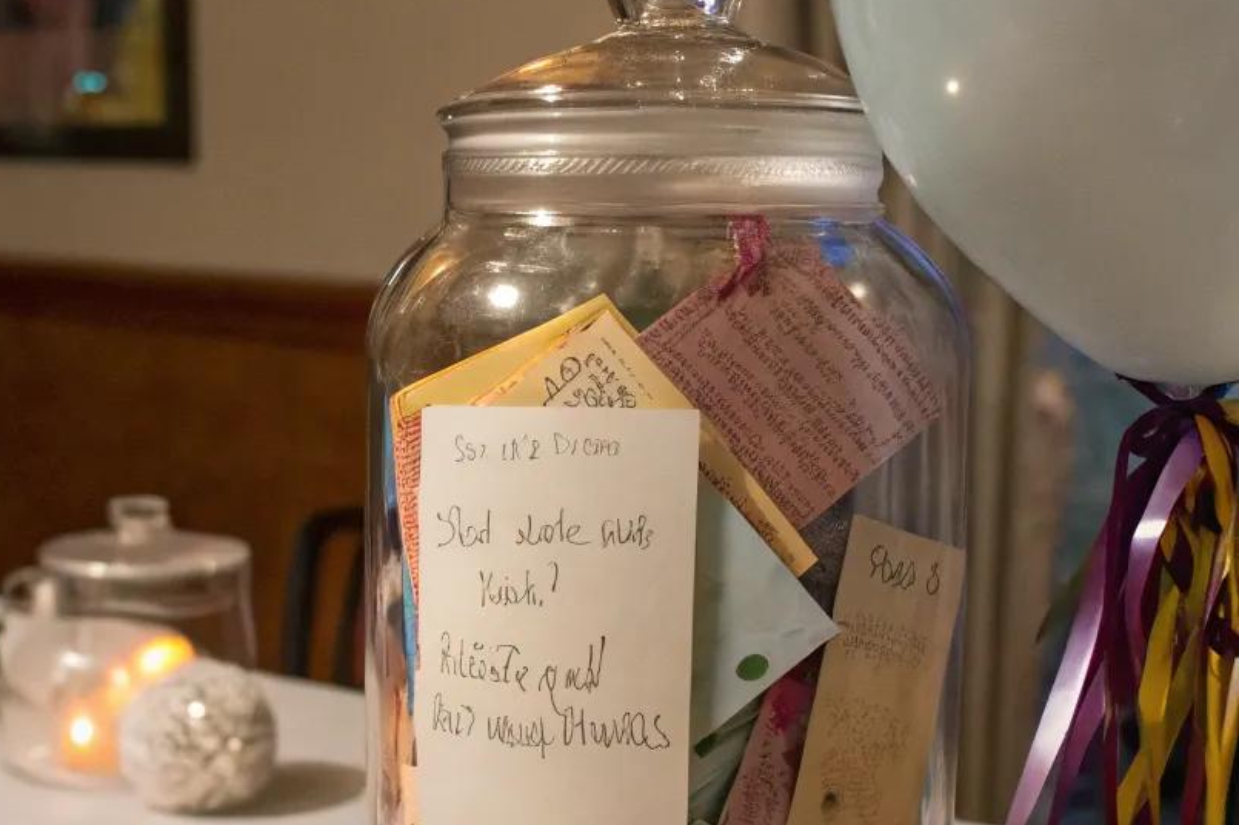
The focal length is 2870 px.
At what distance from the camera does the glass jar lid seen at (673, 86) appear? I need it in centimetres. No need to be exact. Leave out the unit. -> 83
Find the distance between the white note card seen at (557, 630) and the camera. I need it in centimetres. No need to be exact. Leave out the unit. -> 80
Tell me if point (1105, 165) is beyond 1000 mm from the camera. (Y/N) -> N
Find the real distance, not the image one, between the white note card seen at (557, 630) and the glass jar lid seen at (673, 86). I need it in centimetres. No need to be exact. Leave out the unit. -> 16
